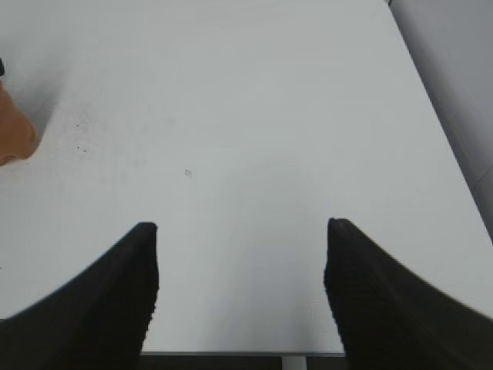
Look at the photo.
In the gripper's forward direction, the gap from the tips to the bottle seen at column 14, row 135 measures 29 centimetres.
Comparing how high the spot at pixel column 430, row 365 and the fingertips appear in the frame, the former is lower.
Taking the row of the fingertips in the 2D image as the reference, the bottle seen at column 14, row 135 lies above it.
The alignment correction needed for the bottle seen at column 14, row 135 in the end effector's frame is 24 centimetres to the left and 6 centimetres down.
